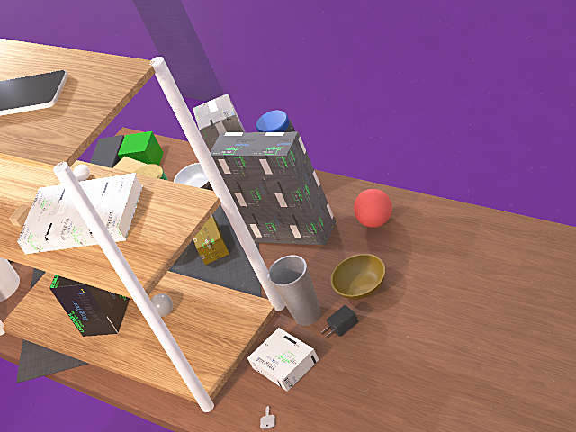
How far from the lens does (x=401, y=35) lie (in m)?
3.692

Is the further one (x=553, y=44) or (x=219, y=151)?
(x=553, y=44)

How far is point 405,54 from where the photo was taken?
3.616 meters

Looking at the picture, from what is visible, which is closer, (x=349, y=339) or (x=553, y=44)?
(x=349, y=339)

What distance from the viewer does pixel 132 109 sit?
12.761ft

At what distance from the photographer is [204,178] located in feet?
7.494

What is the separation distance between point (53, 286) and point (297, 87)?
6.004 feet

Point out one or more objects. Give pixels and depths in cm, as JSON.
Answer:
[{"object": "box", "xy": [274, 187], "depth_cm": 197.4}, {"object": "block", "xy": [141, 148], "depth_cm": 232.6}]

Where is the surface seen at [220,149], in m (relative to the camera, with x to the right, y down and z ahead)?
(-0.113, -0.111, 1.969)

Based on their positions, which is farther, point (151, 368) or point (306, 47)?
point (306, 47)

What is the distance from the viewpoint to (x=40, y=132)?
5.235ft

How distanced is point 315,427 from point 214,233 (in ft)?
1.528

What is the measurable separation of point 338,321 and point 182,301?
31.7 cm

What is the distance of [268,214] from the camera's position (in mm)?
2034

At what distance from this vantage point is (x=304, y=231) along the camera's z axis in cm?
203.5

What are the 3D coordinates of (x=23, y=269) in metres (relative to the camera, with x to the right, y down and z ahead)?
(-0.513, 0.104, 2.273)

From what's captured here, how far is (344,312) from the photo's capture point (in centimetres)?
188.3

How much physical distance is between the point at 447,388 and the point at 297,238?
44.0cm
